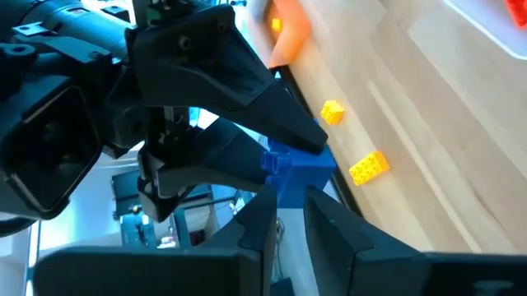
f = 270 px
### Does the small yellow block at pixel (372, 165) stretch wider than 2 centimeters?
yes

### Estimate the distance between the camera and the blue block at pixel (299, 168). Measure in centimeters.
12 centimeters

